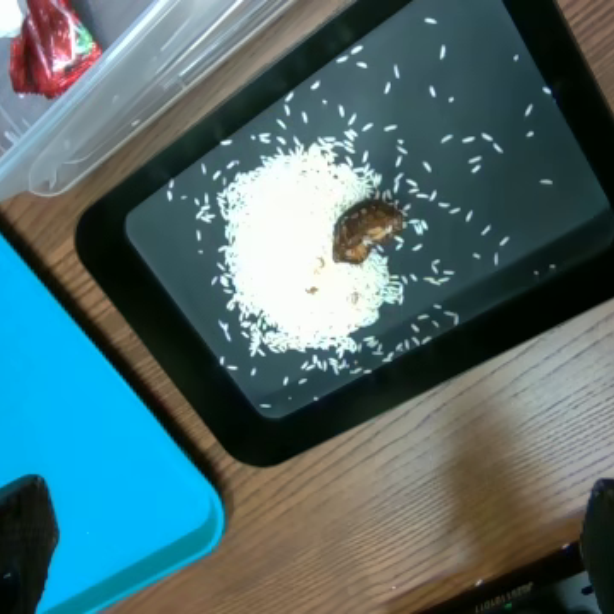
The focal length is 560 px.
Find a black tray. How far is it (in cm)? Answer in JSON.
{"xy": [587, 246], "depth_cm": 30.5}
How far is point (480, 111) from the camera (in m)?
0.290
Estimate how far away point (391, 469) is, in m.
0.375
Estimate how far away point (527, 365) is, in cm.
33.5
